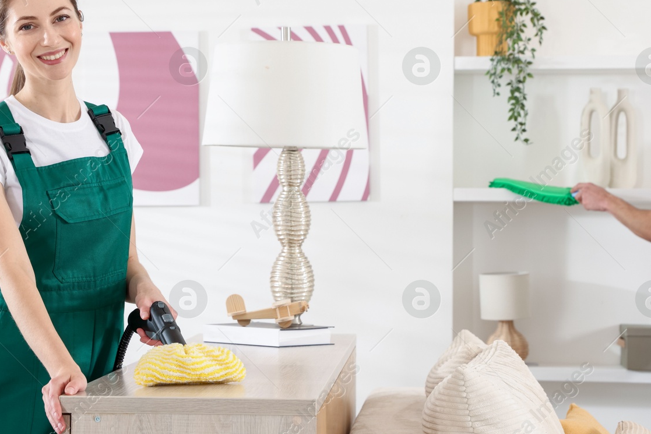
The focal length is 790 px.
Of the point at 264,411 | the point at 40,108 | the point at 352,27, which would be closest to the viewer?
the point at 264,411

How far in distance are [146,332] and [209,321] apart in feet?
5.85

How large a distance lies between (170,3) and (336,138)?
1650 mm

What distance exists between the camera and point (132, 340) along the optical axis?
335 cm

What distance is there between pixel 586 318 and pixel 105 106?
8.12 feet

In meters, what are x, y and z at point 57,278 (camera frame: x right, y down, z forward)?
(-0.49, 0.11, 1.46)

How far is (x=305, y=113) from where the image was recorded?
1.92 meters

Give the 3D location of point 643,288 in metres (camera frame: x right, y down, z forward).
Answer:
(1.34, 0.30, 3.40)

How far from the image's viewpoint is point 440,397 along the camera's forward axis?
4.66ft

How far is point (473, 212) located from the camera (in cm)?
344

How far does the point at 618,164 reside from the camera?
10.7 ft

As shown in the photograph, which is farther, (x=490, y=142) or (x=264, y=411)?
(x=490, y=142)

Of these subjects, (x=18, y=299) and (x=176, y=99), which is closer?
(x=18, y=299)

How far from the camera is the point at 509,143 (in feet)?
11.2

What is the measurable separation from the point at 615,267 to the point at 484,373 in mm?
2123

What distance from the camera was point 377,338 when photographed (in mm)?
3273

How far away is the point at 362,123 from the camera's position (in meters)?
2.05

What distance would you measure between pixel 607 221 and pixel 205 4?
193 centimetres

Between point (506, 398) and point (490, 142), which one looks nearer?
point (506, 398)

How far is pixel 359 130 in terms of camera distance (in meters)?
2.02

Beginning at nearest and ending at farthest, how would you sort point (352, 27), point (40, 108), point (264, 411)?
point (264, 411)
point (40, 108)
point (352, 27)

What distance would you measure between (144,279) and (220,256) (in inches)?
66.0

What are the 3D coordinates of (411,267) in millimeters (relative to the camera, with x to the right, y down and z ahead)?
(348, 203, 3258)
